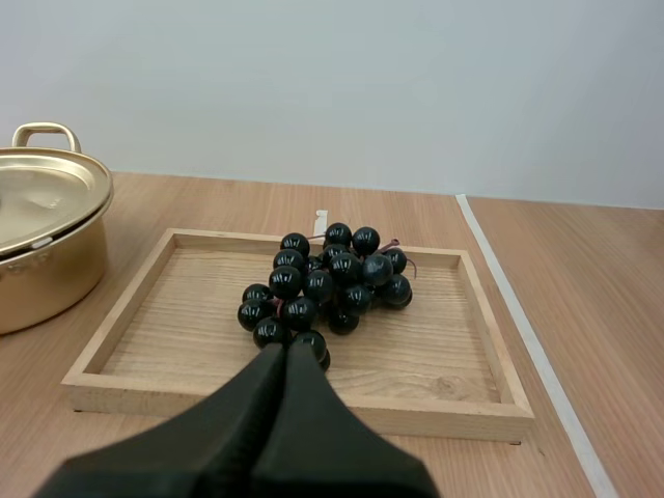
In terms of depth, which comes first from the camera: the spot at x=585, y=98 or the spot at x=81, y=280? Tell me briefly.
The spot at x=81, y=280 sits closer.
Tell me the distance between the camera and the spot at x=252, y=327. In meters, please. Roughly is fine. Tell me briefly.
Estimated at 0.25m.
i need the depth for the spot at x=578, y=155
In meters, please. Roughly is fine. Tell me briefly.
Looks like 0.45m.
Which one is deeper in the image, the spot at x=629, y=127 or the spot at x=557, y=299? Tell me briefly.
The more distant is the spot at x=629, y=127.
Tell me how far into the scene the spot at x=162, y=353 sits, measured from the camera. In meters, please. Roughly is fine. Tell me briefly.
Approximately 0.26m.
What's the 3D distance the spot at x=629, y=127 to the spot at x=585, y=98 in meters? Roughly is fine. Tell me briefly.
Around 0.07m.
